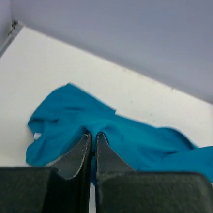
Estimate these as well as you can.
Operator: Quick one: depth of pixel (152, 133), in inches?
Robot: around 25.0 inches
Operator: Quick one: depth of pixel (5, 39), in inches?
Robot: around 26.2 inches
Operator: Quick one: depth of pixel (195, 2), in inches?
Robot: around 22.3 inches
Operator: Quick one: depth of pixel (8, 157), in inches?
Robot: around 18.4 inches
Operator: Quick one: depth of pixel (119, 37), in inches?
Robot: around 27.5 inches
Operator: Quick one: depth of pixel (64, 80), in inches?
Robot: around 25.6 inches
